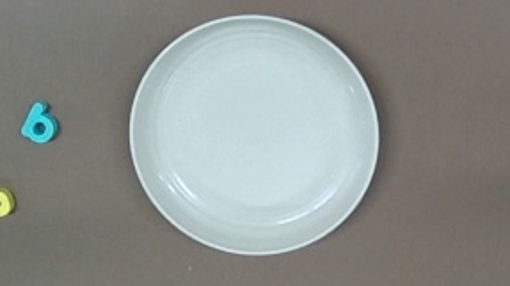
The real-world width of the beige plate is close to 20.0 centimetres.
